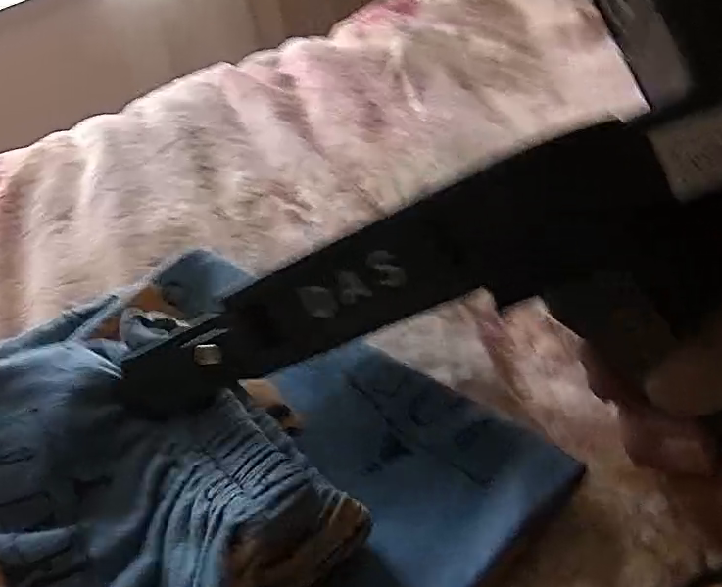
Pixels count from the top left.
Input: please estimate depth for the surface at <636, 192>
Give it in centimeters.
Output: Relative to the camera, the surface at <636, 192> sits at a depth of 12.3cm.
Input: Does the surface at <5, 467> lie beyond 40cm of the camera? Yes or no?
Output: no
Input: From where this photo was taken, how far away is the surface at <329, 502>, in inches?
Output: The surface at <329, 502> sits 5.8in from the camera.
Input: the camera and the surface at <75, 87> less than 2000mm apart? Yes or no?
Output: yes
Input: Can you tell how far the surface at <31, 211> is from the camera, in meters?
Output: In this image, the depth of the surface at <31, 211> is roughly 0.329m.
